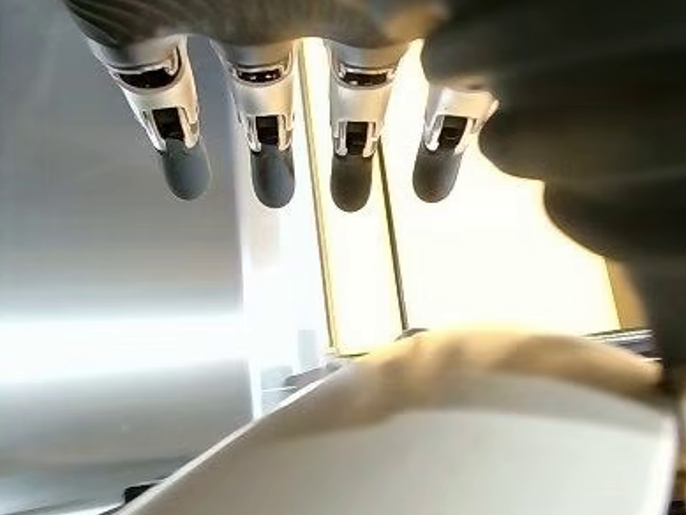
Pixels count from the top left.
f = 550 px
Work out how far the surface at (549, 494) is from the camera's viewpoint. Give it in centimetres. 7.4 cm
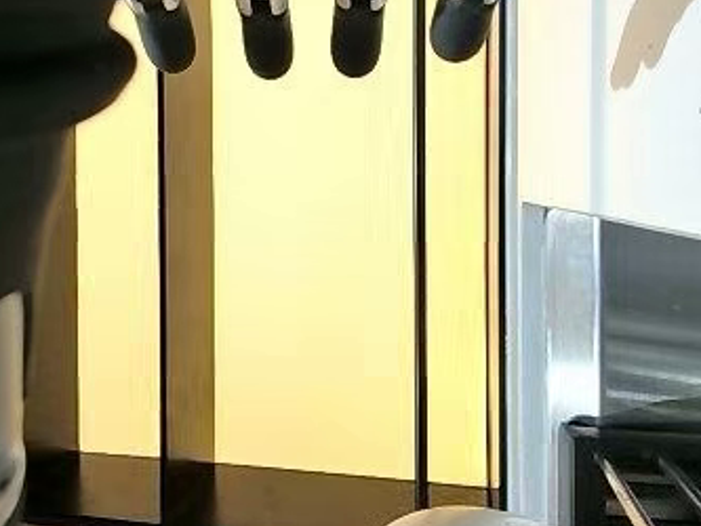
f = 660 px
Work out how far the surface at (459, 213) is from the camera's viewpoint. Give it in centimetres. 65.3 cm
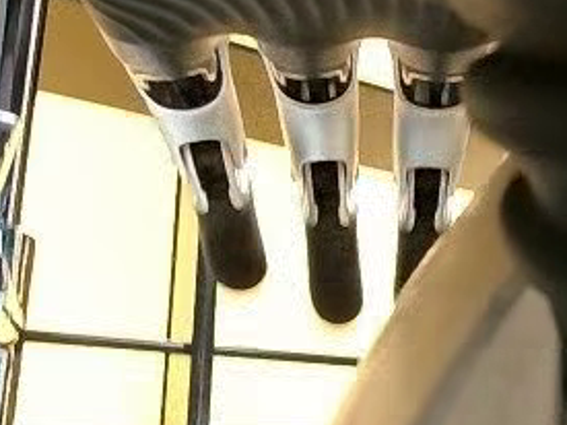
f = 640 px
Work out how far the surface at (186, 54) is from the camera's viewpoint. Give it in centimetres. 11.7 cm
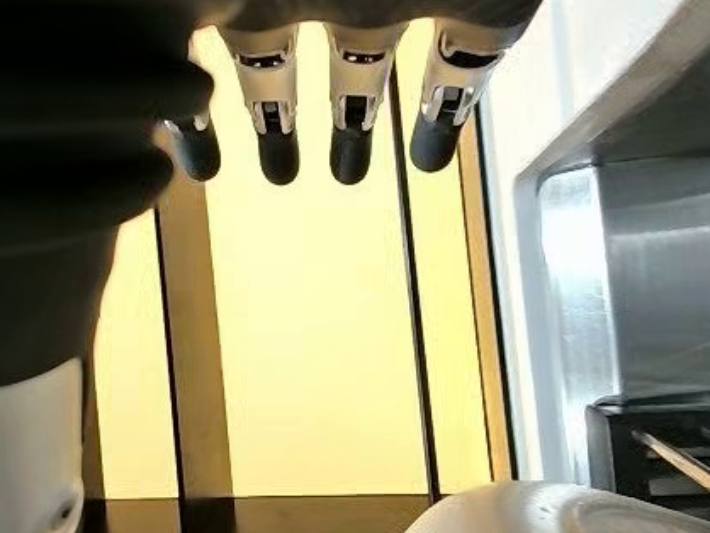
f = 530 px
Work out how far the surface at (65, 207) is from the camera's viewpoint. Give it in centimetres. 5.1 cm
